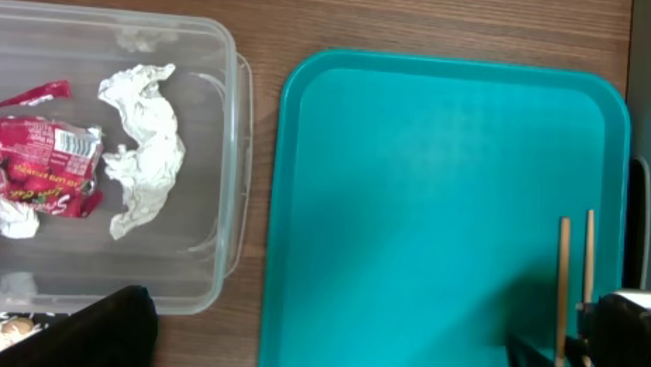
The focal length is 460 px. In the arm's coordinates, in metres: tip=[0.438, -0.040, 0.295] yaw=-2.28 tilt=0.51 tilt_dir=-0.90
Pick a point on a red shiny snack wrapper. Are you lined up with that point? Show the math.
Red shiny snack wrapper: at (30, 155)
Where the gripper would land: (337, 204)
Offset right in the image ≈ -0.236 m
Offset up in the image ≈ 0.039 m
Image right, in the arm's axes = (cos(yaw), sin(yaw)) = (cos(-2.28), sin(-2.28)) = (-0.651, -0.759)
Image up, in the arm's axes = (-sin(yaw), cos(yaw)) = (0.759, -0.651)
Move = offset right × image right + offset up × image up = -0.236 × (-0.651, -0.759) + 0.039 × (0.759, -0.651) = (0.183, 0.154) m
Target = tip + move = (0.438, -0.040) + (0.183, 0.154) = (0.621, 0.114) m
Distance to move = √(0.183² + 0.154²) = 0.239 m
Lined up (within 0.02 m)? 0.239 ≥ 0.02, so no
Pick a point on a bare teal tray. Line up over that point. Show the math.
Bare teal tray: at (444, 153)
Where the gripper would land: (337, 204)
Offset right in the image ≈ 0.093 m
Offset up in the image ≈ 0.045 m
Image right, in the arm's axes = (cos(yaw), sin(yaw)) = (cos(-2.28), sin(-2.28)) = (-0.651, -0.759)
Image up, in the arm's axes = (-sin(yaw), cos(yaw)) = (0.759, -0.651)
Move = offset right × image right + offset up × image up = 0.093 × (-0.651, -0.759) + 0.045 × (0.759, -0.651) = (-0.026, -0.100) m
Target = tip + move = (0.438, -0.040) + (-0.026, -0.100) = (0.412, -0.140) m
Distance to move = √((-0.026)² + (-0.100)²) = 0.103 m
Lined up already (within 0.02 m)? 0.103 ≥ 0.02, so no
